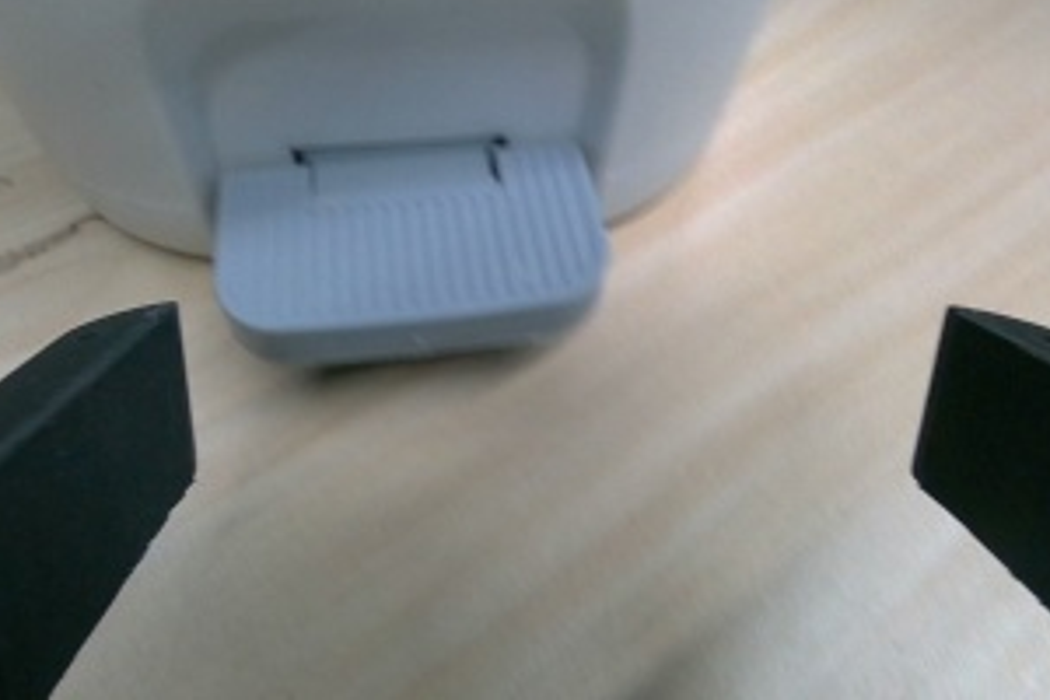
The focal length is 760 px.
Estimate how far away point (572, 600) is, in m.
0.128
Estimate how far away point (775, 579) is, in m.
0.131
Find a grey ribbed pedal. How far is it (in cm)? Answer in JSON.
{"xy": [418, 250], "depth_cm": 13.1}
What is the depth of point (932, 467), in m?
0.086
